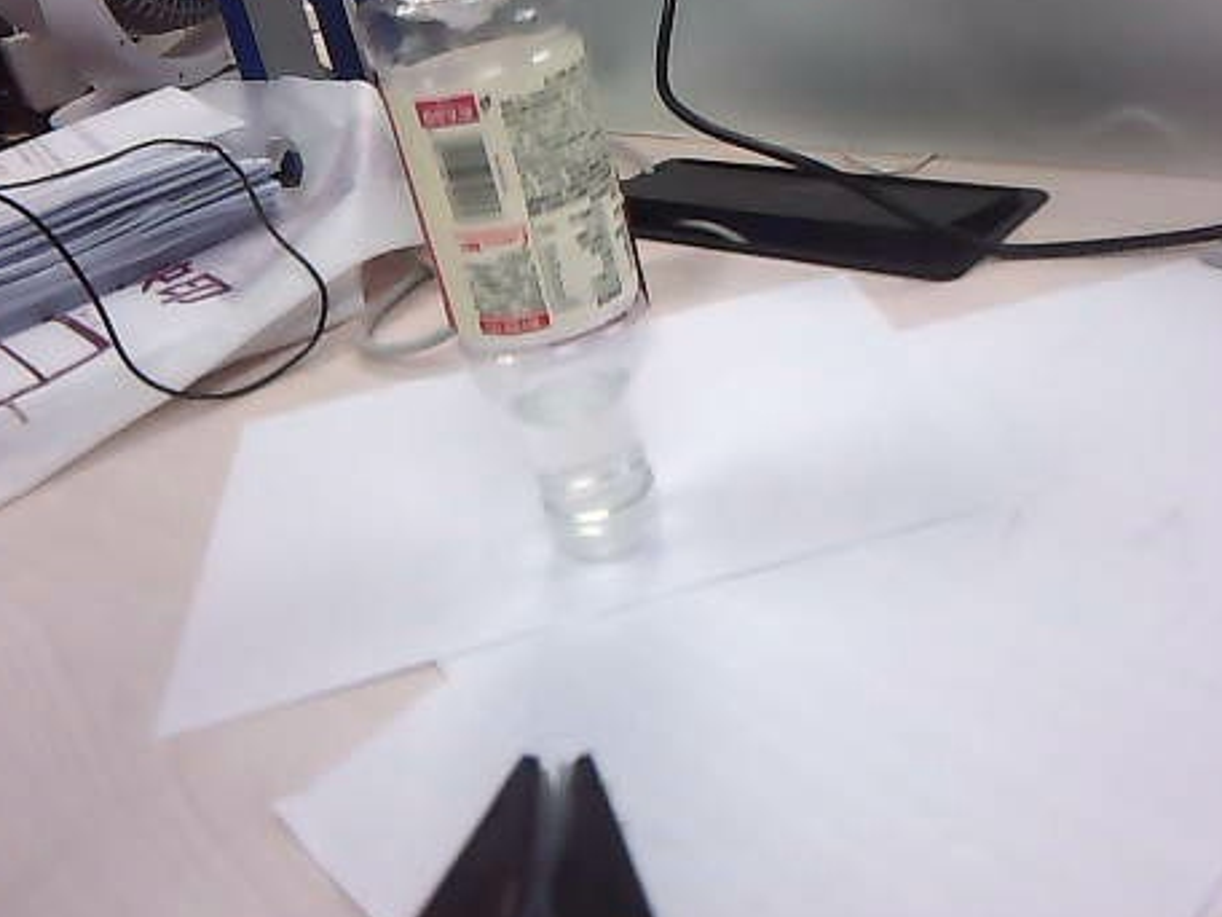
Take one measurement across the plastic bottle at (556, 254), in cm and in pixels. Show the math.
Physical size ≈ 6.0 cm
Edge pixels: (444, 290), (626, 233)
Size in the image = √((626 − 444)² + (290 − 233)²) = 191 px
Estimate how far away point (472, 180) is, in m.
0.359
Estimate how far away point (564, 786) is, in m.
0.338
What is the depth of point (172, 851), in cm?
34.4
